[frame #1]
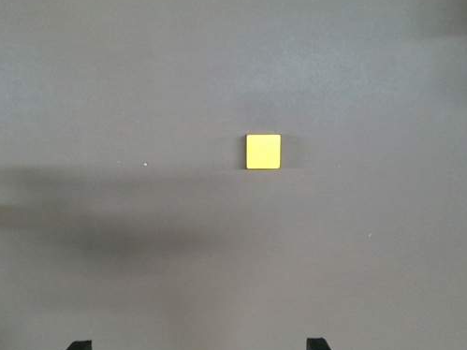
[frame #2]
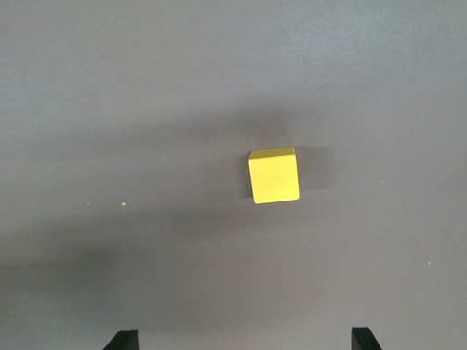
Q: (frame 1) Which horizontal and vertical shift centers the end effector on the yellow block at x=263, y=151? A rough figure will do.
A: right 7 cm and up 11 cm
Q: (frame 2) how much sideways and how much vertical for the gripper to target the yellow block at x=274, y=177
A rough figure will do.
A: right 2 cm and up 6 cm
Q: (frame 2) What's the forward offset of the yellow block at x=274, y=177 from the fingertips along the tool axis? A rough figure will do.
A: 23 cm
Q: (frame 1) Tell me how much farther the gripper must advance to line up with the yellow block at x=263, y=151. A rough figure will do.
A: 39 cm
